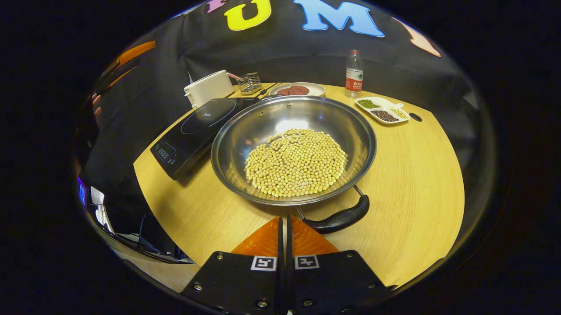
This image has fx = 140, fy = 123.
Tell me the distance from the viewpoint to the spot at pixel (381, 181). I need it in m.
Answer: around 0.195 m
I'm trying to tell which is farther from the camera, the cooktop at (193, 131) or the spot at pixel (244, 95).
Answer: the spot at pixel (244, 95)
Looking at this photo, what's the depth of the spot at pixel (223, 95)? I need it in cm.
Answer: around 56.6 cm
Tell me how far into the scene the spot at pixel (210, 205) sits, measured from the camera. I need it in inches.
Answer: around 8.6 in
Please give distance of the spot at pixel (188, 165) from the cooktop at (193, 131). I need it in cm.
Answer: around 12.7 cm
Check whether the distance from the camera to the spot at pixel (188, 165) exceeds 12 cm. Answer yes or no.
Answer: yes
